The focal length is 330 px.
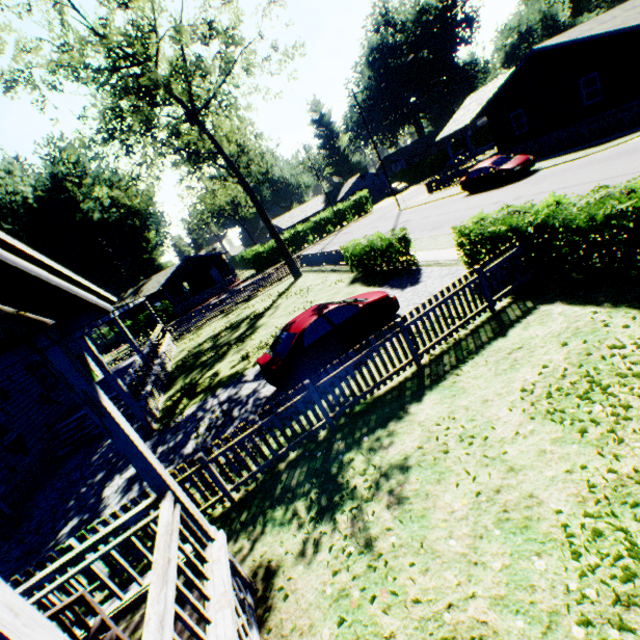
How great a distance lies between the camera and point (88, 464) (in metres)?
12.3

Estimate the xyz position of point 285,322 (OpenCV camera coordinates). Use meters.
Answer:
(-1.78, 0.12, 17.02)

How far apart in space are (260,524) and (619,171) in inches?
702

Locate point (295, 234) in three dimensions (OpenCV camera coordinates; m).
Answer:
(-3.39, -11.96, 46.14)

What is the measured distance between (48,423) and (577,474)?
63.7 feet

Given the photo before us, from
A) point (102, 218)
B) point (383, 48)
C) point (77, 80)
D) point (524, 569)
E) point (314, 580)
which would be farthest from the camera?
point (383, 48)

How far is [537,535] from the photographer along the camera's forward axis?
151 inches

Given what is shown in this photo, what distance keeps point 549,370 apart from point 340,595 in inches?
193

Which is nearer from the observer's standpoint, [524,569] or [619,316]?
[524,569]

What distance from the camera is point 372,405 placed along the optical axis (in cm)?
744

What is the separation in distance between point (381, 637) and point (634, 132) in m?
24.8

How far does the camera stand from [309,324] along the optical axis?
9.51 m

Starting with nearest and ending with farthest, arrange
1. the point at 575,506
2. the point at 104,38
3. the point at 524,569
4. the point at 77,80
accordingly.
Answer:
the point at 524,569, the point at 575,506, the point at 104,38, the point at 77,80

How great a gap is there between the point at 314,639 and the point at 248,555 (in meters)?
1.85

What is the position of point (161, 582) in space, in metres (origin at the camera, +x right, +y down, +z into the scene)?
(-1.44, 2.38, 3.03)

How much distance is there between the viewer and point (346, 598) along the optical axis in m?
4.19

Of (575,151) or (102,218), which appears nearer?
(575,151)

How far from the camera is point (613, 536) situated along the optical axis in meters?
3.53

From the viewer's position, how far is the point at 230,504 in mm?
6755

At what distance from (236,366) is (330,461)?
8.89 meters

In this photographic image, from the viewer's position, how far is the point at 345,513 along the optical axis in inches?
206

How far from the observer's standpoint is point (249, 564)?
5.29 metres

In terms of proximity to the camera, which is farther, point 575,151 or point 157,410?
point 575,151
